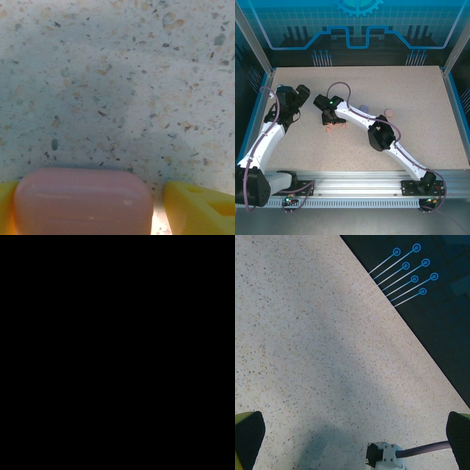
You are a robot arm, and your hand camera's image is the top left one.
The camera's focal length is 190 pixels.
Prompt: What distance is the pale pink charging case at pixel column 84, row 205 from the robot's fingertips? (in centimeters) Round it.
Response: 2 centimeters

